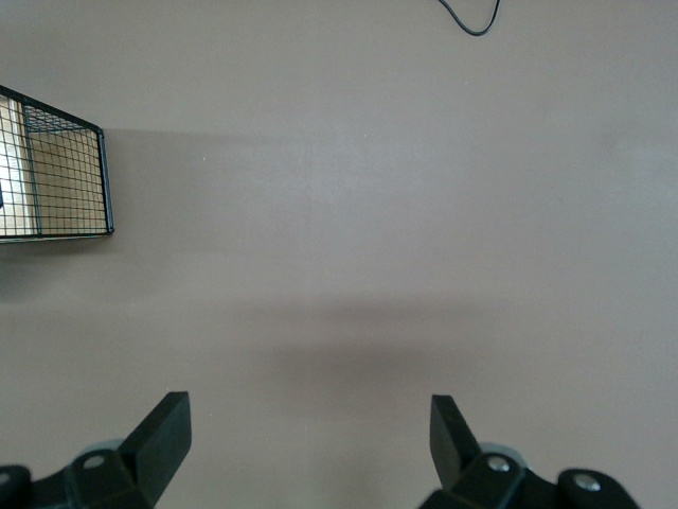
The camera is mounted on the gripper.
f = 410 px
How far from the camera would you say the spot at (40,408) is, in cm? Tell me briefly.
63.3 cm from the camera.
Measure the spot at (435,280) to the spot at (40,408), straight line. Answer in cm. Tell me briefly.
64.2 cm or so.
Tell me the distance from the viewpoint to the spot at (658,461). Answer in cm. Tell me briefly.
63.2 cm.
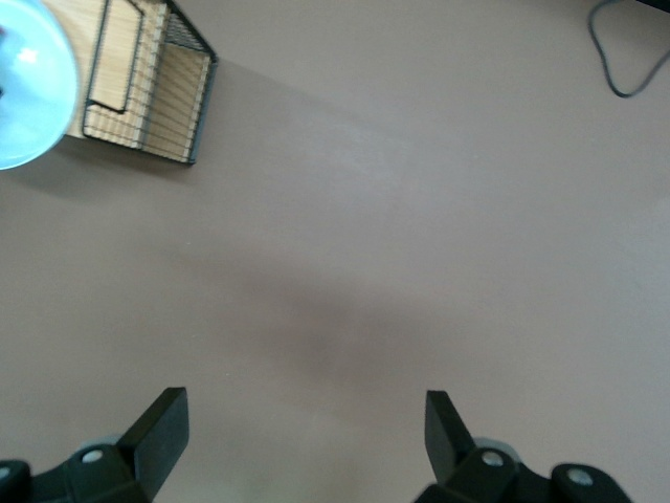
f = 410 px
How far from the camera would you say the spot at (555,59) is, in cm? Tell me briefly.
54.7 cm from the camera.
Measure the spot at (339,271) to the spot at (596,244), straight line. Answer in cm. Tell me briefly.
37.1 cm or so.
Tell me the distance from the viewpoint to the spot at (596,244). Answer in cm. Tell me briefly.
57.7 cm.
